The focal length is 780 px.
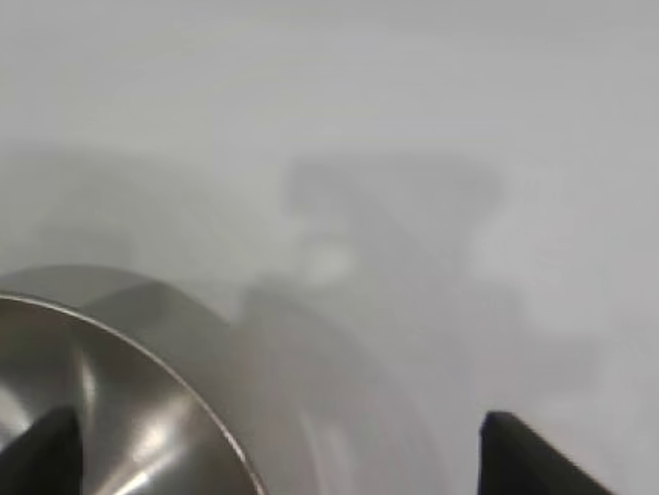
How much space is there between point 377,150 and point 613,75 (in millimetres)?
108

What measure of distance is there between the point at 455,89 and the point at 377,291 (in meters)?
0.099

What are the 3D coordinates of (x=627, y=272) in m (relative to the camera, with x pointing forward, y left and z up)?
(0.354, -0.130, -0.011)

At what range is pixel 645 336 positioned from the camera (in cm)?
35.1

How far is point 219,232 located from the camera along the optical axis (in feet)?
1.210

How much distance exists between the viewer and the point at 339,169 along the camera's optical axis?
0.366 metres

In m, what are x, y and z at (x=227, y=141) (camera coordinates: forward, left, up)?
(0.371, 0.048, 0.050)

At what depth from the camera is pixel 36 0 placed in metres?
0.382

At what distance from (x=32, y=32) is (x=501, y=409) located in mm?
285

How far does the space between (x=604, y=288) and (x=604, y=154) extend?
0.196 ft

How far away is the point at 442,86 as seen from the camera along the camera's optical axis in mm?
365

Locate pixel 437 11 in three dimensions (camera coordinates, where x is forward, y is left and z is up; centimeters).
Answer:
(36.7, -4.9, 10.8)

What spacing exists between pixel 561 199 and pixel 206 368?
7.04 inches

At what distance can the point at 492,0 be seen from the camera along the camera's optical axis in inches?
14.39

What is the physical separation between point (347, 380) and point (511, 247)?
9.5 cm

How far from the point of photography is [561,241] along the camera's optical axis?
357mm

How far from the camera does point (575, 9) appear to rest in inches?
14.27

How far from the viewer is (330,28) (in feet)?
1.216
